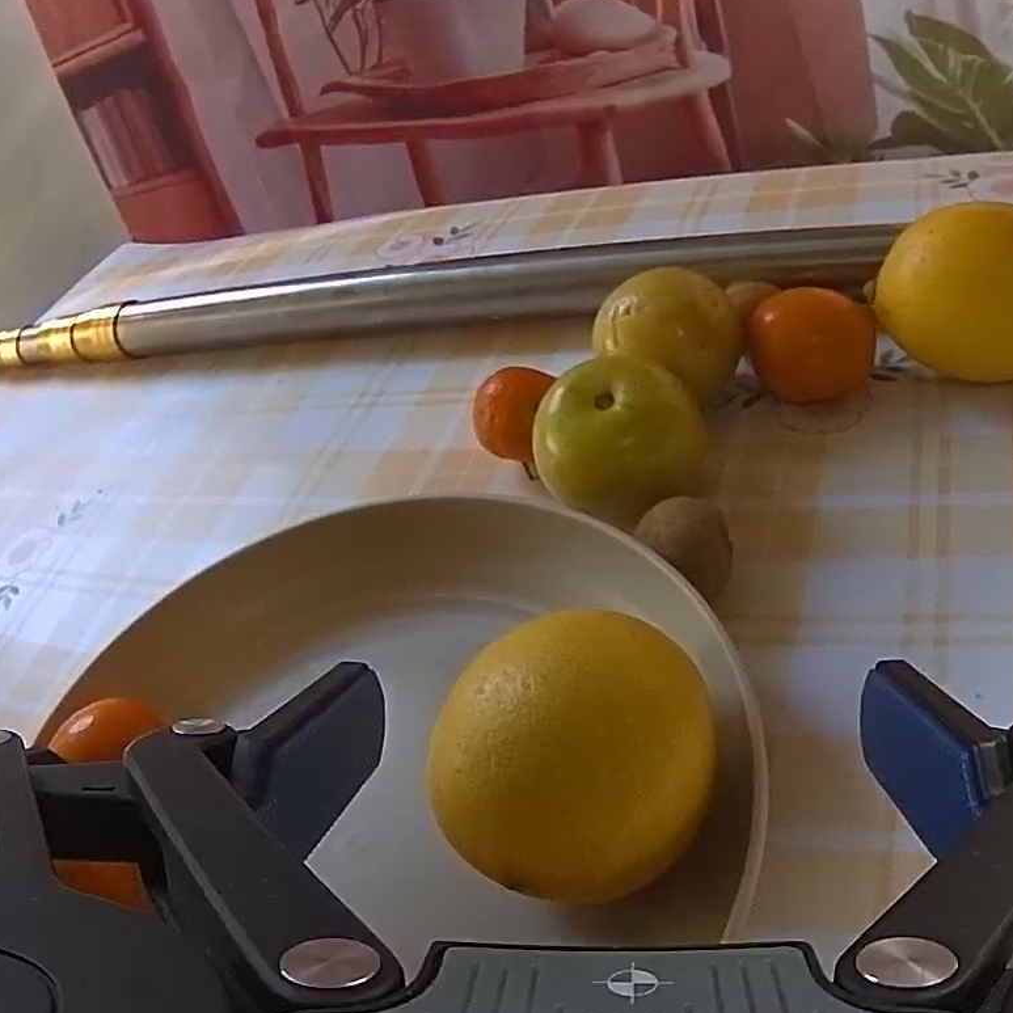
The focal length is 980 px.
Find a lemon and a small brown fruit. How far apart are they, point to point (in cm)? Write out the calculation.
Lemon: pixel (572, 758), depth: about 16.5 cm
Small brown fruit: pixel (687, 541), depth: about 24.2 cm
Offset across the image: about 4.0 cm
Depth offset = 24.2 - 16.5 = 7.7 cm
Total distance = sqrt(offset across the image^2 + depth offset^2) = sqrt(4.0^2 + 7.7^2) = 8.7 cm
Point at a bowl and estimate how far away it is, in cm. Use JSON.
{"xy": [353, 568], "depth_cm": 27.0}
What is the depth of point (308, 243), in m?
0.529
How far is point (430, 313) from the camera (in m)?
0.390
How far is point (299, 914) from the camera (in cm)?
6.1
